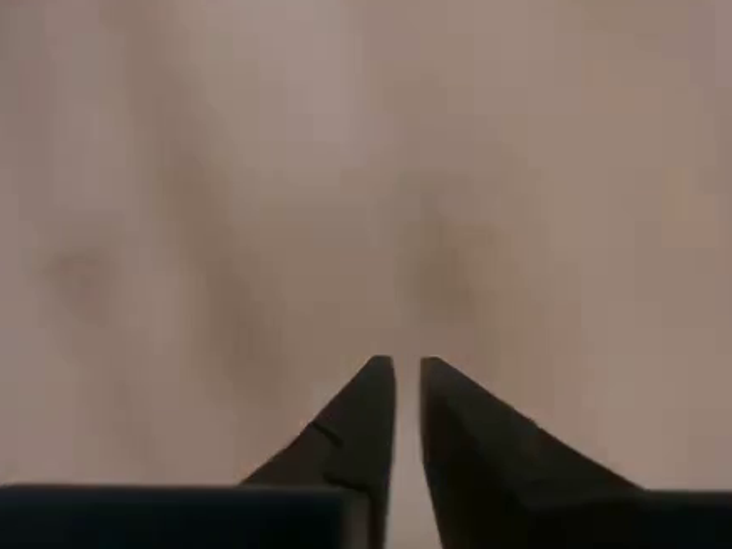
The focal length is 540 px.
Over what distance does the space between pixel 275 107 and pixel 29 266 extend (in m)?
0.077

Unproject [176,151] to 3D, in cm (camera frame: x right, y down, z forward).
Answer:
(-4.8, -3.1, 13.8)

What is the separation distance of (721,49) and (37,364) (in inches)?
7.63

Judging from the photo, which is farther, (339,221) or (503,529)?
(339,221)

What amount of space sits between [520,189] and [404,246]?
33mm

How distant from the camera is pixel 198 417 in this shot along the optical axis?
0.475 feet

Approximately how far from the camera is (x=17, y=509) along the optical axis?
0.111 feet

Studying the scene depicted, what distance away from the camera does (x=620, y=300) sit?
140 millimetres

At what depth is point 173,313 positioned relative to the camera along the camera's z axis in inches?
5.60

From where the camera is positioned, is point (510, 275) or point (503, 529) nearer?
point (503, 529)

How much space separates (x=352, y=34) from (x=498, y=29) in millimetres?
36

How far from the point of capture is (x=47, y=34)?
136mm

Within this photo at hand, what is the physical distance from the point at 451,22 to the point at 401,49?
14 mm

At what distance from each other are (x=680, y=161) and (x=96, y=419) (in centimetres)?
16.7

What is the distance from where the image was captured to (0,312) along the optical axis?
0.143 m

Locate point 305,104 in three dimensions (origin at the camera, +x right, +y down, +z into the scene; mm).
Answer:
(-15, -43, 137)

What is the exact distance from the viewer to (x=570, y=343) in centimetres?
14.2

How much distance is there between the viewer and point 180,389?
0.144 metres

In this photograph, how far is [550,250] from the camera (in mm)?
139

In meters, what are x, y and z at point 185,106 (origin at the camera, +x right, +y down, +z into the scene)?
(-0.046, -0.043, 0.137)
